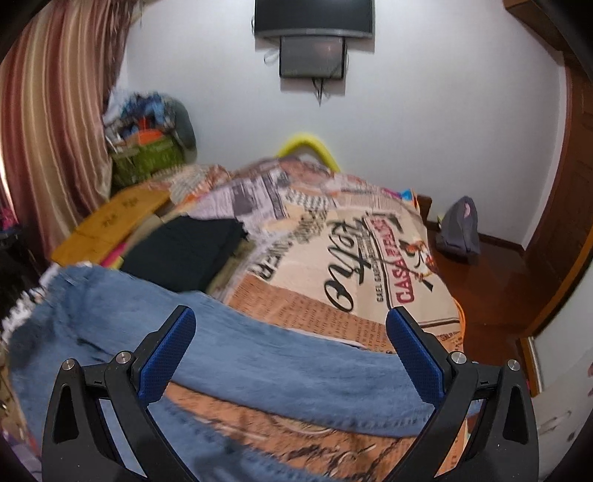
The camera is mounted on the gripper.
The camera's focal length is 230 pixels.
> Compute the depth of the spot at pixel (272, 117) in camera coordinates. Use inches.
That's 54.2 inches.
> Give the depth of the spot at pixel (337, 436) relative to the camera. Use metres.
0.188 metres, roughly.
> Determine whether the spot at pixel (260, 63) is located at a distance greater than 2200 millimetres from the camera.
no
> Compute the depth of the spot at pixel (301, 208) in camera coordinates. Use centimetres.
64.1 centimetres or so.
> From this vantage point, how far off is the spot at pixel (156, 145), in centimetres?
Roughly 133.0 centimetres.
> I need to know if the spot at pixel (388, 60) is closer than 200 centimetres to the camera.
yes
